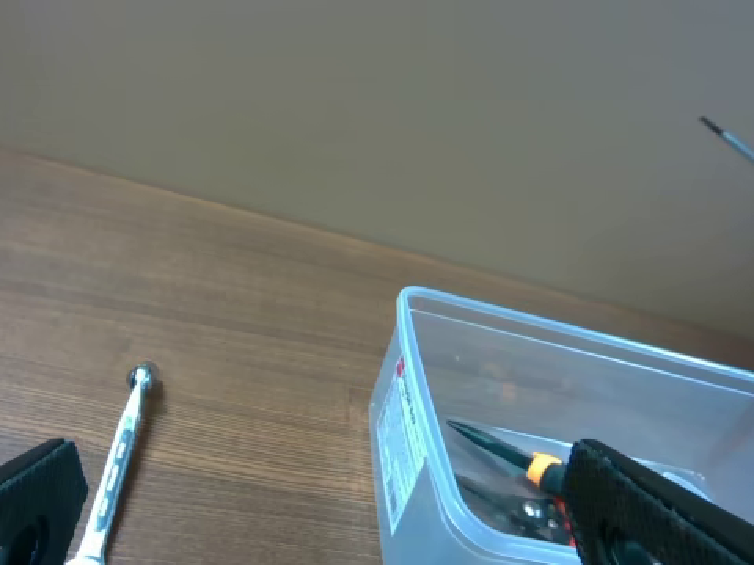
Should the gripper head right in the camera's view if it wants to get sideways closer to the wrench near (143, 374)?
no
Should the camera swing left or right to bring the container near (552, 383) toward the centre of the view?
right
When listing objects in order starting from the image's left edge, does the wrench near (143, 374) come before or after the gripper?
before
